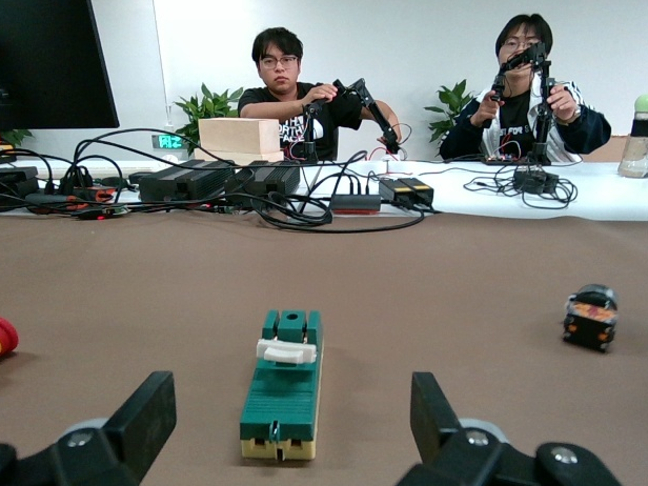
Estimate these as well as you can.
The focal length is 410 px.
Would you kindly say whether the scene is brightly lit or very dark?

Brightly lit

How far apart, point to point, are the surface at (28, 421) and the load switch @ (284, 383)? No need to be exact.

Around 180 mm.

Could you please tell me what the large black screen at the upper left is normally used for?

Displaying images from a computer

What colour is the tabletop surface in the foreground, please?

Brown

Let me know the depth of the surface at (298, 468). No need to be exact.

Around 239 mm.

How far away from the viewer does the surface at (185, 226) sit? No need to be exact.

Around 684 mm.

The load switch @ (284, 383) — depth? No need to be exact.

Around 263 mm.

